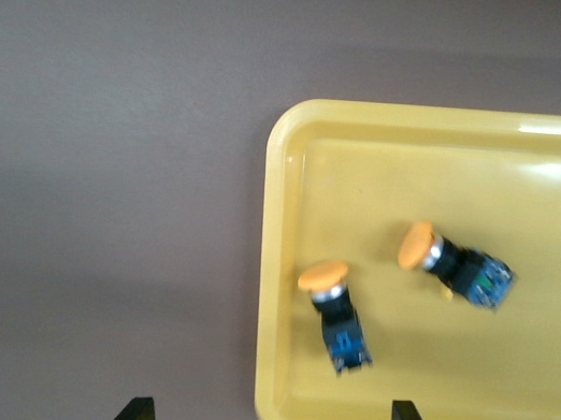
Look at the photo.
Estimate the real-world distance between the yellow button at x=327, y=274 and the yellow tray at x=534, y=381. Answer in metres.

0.201 metres.

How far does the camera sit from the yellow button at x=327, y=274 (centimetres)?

31.1 centimetres.

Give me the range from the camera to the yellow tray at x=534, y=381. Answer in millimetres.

346 millimetres.

